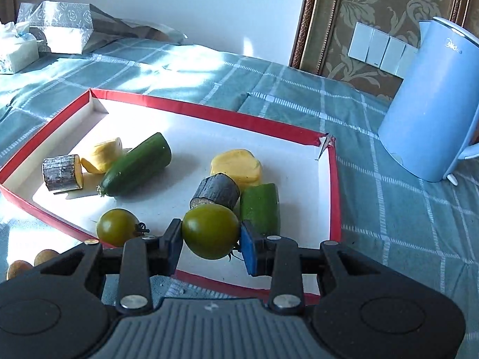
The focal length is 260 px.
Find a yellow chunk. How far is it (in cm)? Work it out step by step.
Position in the image: (239, 164)
Edges: (216, 155), (261, 179)
Span in pixels = sqrt((261 - 216)^2 + (179 - 155)^2) = 51 px
Real span: about 4.9 cm
Depth = focal length * real span / span in pixels = 260 * 4.9 / 51 = 25.0 cm
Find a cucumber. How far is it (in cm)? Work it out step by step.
Position in the image: (132, 169)
Edges: (98, 193), (168, 145)
Span in pixels = sqrt((168 - 98)^2 + (193 - 145)^2) = 85 px
Real span: about 7.9 cm
Depth = focal length * real span / span in pixels = 260 * 7.9 / 85 = 24.2 cm
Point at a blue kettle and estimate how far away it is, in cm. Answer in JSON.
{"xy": [429, 125], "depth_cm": 27.1}
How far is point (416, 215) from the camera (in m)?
0.246
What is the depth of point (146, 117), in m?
0.321
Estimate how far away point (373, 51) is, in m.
0.478
